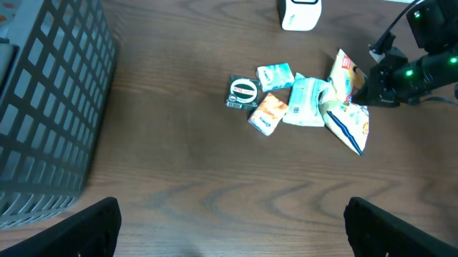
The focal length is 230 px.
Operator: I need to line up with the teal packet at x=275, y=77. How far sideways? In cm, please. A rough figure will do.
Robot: Looks like 10 cm right.
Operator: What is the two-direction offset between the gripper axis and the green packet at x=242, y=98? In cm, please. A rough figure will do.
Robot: It's 2 cm right and 8 cm down in the gripper's frame.
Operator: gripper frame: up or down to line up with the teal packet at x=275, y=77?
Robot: For pointing at the teal packet at x=275, y=77, the required vertical shift in gripper coordinates is down.
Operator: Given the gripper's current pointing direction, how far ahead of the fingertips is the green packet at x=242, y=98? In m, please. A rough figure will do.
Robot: Still 0.38 m.
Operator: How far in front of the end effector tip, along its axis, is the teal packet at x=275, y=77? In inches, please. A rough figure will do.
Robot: 17 in.
